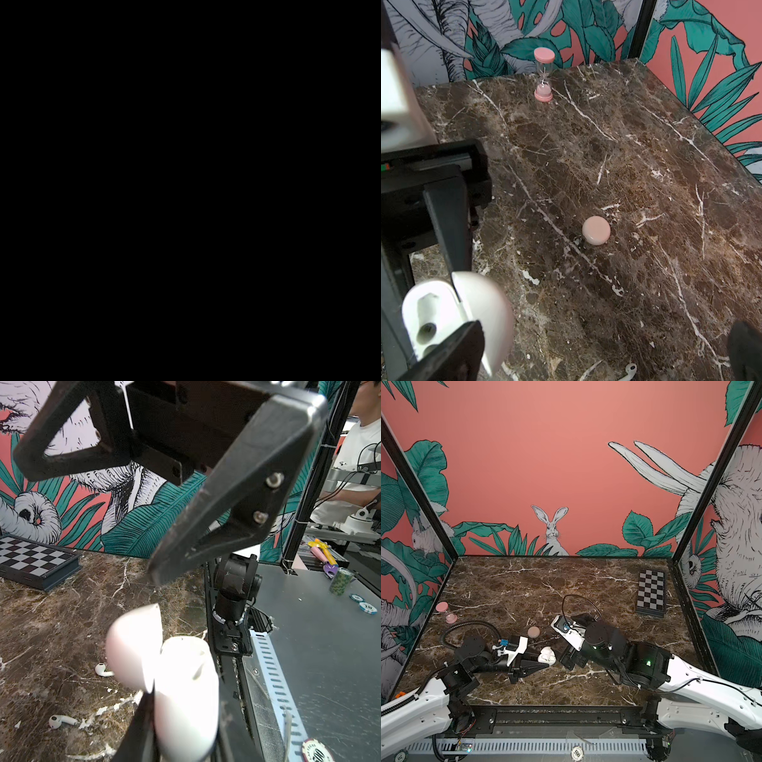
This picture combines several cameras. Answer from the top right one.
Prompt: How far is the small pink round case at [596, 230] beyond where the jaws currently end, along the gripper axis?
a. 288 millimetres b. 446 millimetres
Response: a

